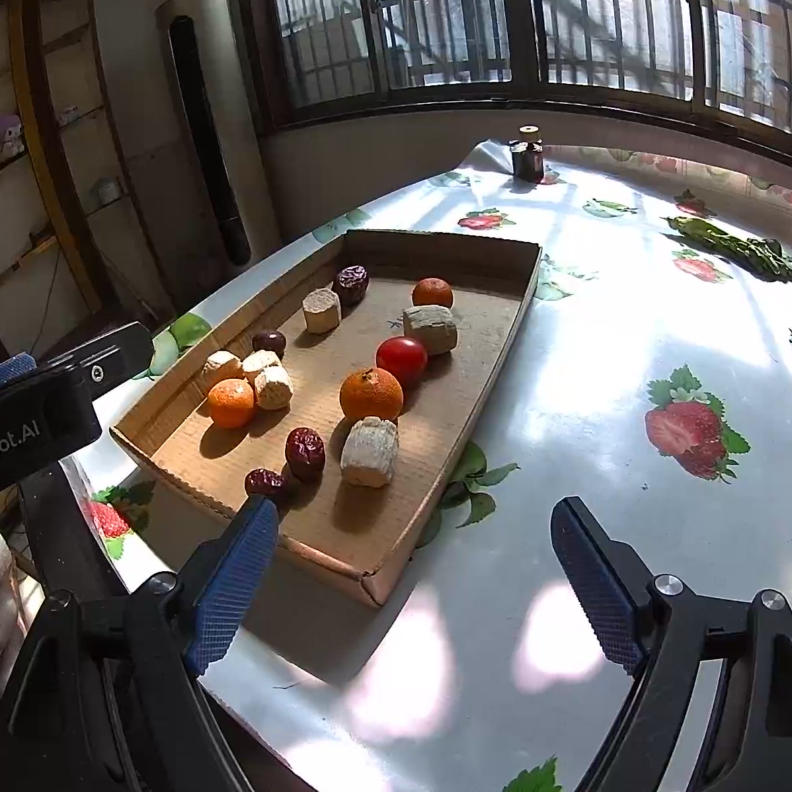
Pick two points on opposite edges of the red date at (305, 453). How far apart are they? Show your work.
Physical size ≈ 2.7 cm
Opposite edges: (305, 428), (305, 481)
Apparent size = 481 - 428 = 53 px
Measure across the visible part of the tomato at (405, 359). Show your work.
Physical size ≈ 2.9 cm
Opposite edges: (382, 342), (422, 372)
Apparent size = √((422 - 382)² + (372 - 342)²) = 50 px
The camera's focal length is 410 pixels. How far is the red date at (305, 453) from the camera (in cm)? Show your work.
Distance = focal length · physical size / apparent size = 410 · 2.7 / 53 = 20.9 cm
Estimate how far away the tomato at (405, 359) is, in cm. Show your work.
Distance = focal length · physical size / apparent size = 410 · 2.9 / 50 = 23.8 cm
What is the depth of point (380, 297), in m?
0.334
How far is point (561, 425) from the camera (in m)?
0.213
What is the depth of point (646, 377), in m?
0.231
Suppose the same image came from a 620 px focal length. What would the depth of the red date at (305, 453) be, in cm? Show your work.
Distance = focal length · physical size / apparent size = 620 · 2.7 / 53 = 31.6 cm
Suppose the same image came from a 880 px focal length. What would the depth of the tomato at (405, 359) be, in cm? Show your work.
Distance = focal length · physical size / apparent size = 880 · 2.9 / 50 = 51.0 cm
